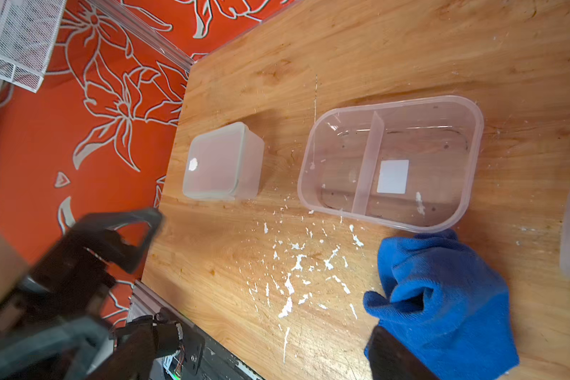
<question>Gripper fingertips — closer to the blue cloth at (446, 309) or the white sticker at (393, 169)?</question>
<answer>blue cloth</answer>
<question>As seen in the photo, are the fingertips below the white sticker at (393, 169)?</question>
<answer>yes</answer>
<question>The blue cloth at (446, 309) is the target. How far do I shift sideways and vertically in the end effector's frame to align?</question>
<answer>15.2 cm to the right, 7.4 cm down</answer>
